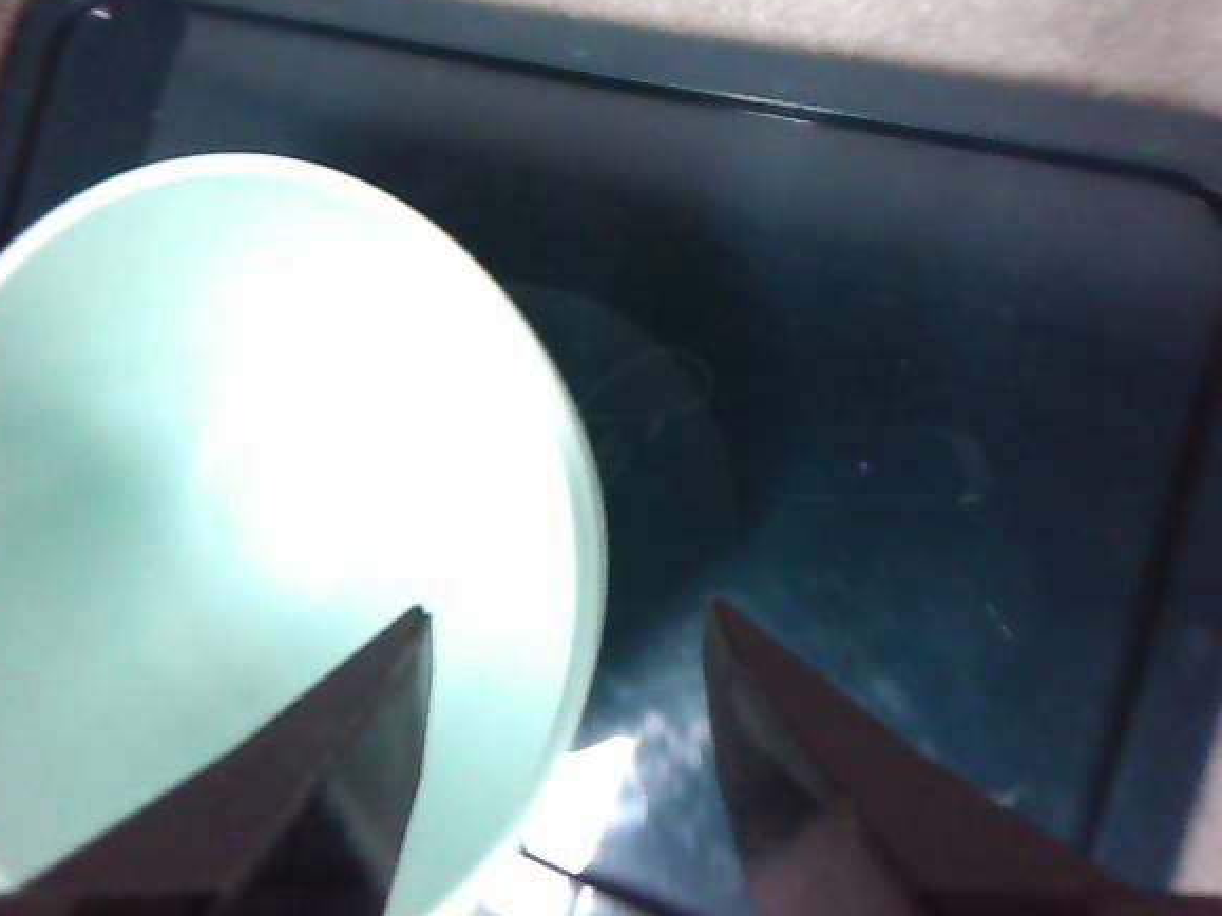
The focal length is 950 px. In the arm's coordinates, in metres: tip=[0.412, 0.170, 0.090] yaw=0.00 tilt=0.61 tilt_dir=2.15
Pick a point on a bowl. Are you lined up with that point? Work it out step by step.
Bowl: pixel (228, 535)
Spot straight below the gripper: (583, 631)
Offset right in the image ≈ -0.090 m
Offset up in the image ≈ 0.012 m
Image right, in the arm's axes = (cos(yaw), sin(yaw)) = (cos(0.00), sin(0.00)) = (1.000, 0.000)
Image up, in the arm's axes = (-sin(yaw), cos(yaw)) = (0.000, 1.000)
Move = offset right × image right + offset up × image up = -0.090 × (1.000, 0.000) + 0.012 × (0.000, 1.000) = (-0.090, 0.012) m
Goal = tip + move = (0.412, 0.170) + (-0.090, 0.012) = (0.322, 0.182) m
Length of the move = √((-0.090)² + 0.012²) = 0.091 m
Lined up (within 0.02 m)? 0.091 ≥ 0.02, so no
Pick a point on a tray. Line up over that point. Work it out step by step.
Tray: pixel (929, 431)
Spot straight below the gripper: (583, 631)
Offset right in the image ≈ 0.045 m
Offset up in the image ≈ 0.031 m
Image right, in the arm's axes = (cos(yaw), sin(yaw)) = (cos(0.00), sin(0.00)) = (1.000, 0.000)
Image up, in the arm's axes = (-sin(yaw), cos(yaw)) = (0.000, 1.000)
Move = offset right × image right + offset up × image up = 0.045 × (1.000, 0.000) + 0.031 × (0.000, 1.000) = (0.045, 0.031) m
Goal = tip + move = (0.412, 0.170) + (0.045, 0.031) = (0.457, 0.201) m
Length of the move = √(0.045² + 0.031²) = 0.055 m
Lined up before the move (within 0.02 m)? 0.055 ≥ 0.02, so no
